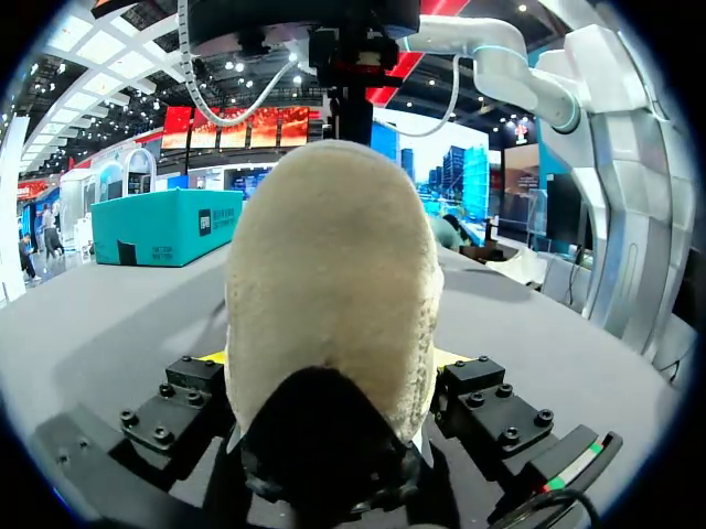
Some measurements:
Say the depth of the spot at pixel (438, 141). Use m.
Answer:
2.148
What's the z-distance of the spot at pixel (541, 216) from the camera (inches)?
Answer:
64.3
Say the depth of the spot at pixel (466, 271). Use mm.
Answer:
399
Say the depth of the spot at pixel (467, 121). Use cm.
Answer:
412.5
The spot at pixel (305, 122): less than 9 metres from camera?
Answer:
yes
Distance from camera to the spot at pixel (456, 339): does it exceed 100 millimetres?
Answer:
yes
